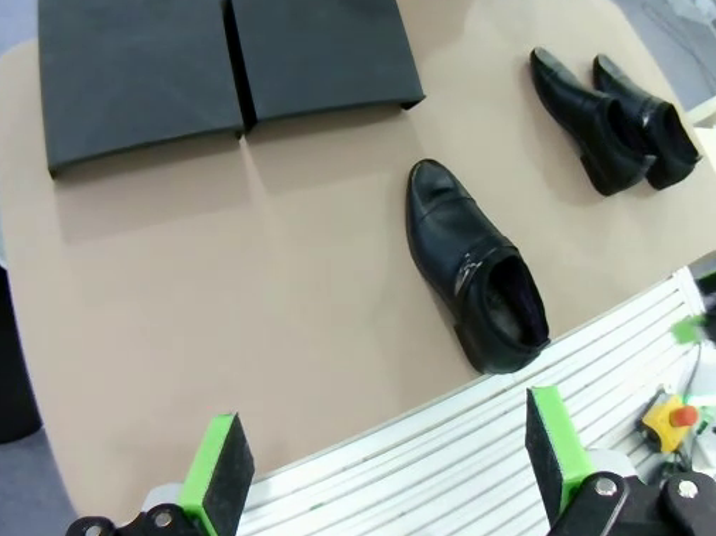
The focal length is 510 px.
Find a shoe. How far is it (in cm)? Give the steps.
Location: (466, 259)
Endpoints: (431, 286), (510, 242)
Apparent span = √((510 - 431)² + (286 - 242)²) = 90 px
Real span ≈ 10.4 cm
Depth = focal length · real span / apparent span = 510 · 10.4 / 90 = 58.9 cm
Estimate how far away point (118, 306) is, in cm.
47.7
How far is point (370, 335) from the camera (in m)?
0.56
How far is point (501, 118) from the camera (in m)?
0.72
